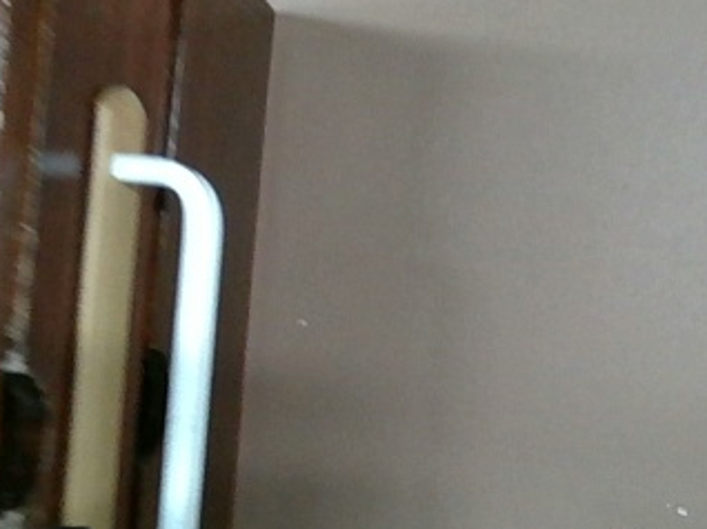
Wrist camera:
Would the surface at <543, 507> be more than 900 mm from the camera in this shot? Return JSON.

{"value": false}

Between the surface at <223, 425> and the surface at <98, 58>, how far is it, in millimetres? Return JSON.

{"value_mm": 199}

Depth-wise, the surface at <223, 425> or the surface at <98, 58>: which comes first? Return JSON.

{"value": "surface at <98, 58>"}

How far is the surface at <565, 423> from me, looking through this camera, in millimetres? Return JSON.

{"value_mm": 384}

